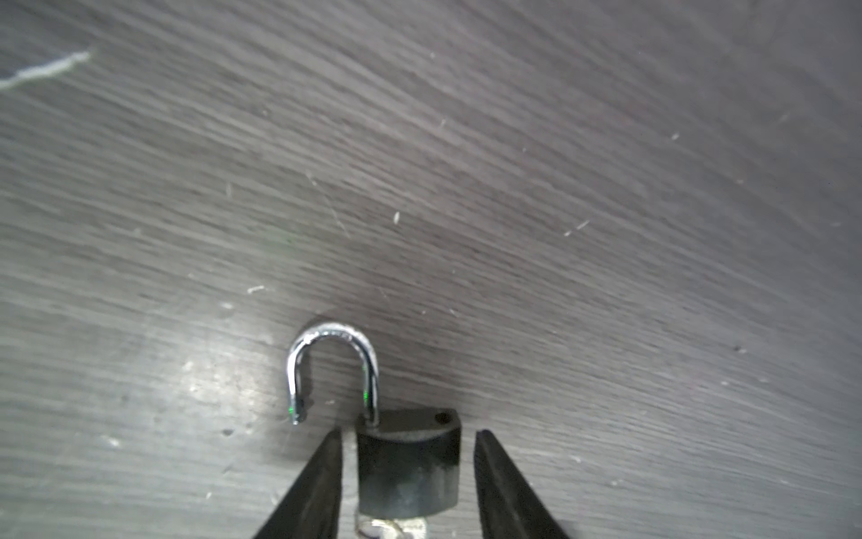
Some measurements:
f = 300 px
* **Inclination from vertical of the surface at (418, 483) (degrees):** 87
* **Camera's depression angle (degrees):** 71
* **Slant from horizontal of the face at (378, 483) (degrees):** 24
